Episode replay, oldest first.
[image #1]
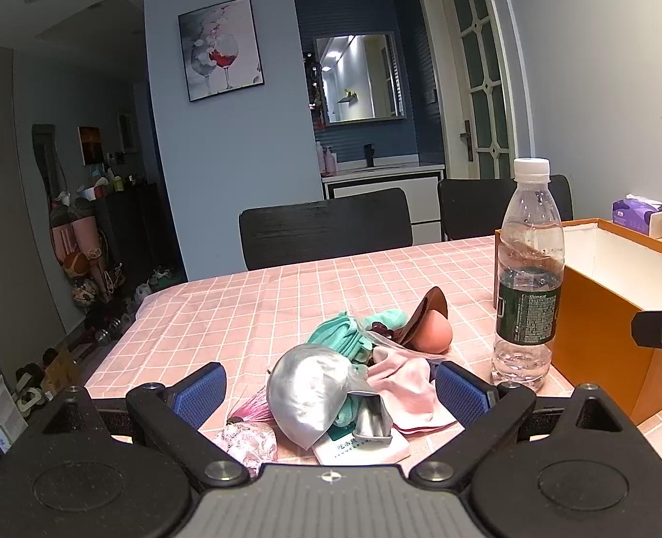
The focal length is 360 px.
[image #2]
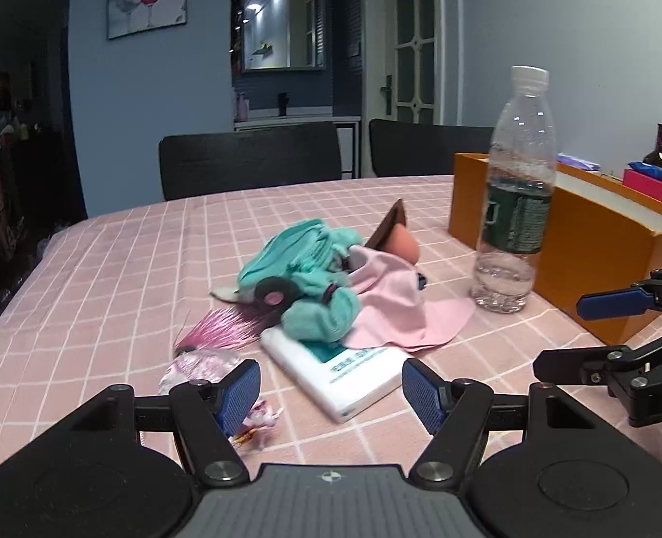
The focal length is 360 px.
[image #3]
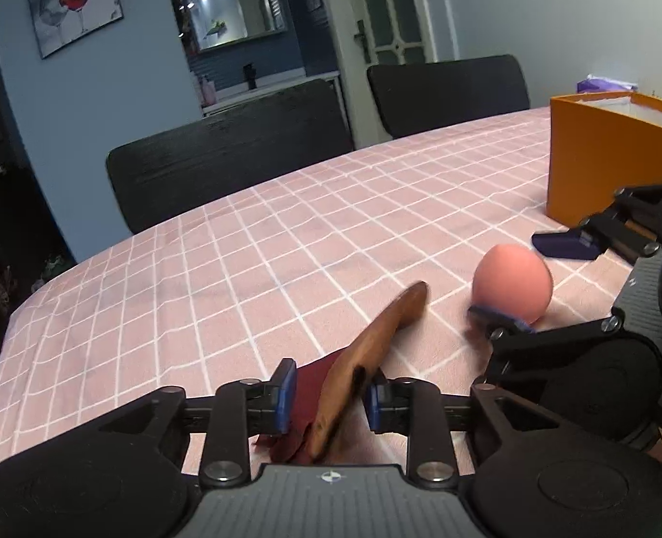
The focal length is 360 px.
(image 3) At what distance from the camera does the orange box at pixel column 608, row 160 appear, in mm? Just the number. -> 214
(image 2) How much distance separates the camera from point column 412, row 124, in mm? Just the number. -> 925
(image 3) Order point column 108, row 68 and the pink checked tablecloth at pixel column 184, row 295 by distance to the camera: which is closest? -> pink checked tablecloth at pixel column 184, row 295
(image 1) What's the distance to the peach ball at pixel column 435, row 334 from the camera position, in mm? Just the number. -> 403
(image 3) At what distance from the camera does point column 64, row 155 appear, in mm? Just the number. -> 1355
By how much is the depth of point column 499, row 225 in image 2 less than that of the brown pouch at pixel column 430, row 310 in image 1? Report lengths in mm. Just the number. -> 138
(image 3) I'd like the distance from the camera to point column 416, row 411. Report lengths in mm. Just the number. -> 86
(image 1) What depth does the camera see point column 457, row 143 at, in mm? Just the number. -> 2053
